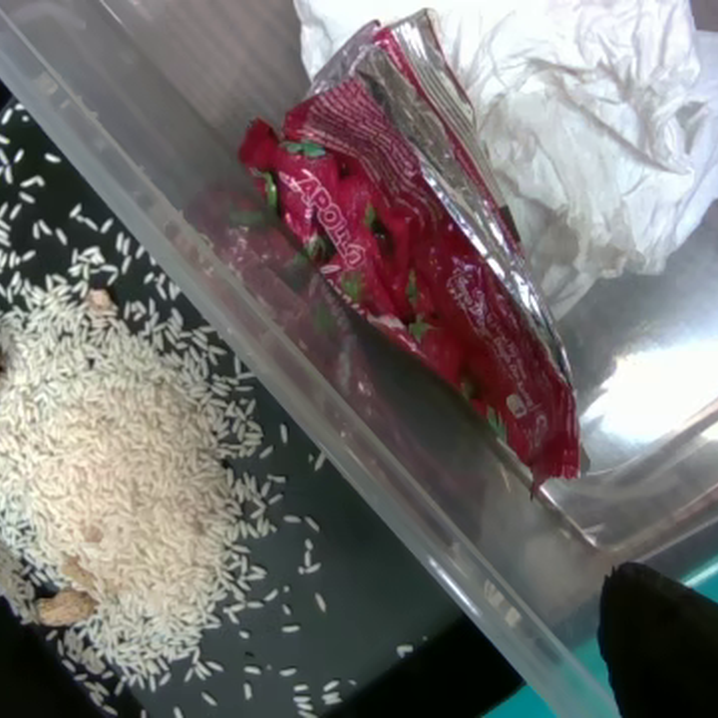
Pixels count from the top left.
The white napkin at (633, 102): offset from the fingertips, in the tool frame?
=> right 86 millimeters / up 59 millimeters / forward 105 millimeters
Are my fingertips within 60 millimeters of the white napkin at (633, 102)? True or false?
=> false
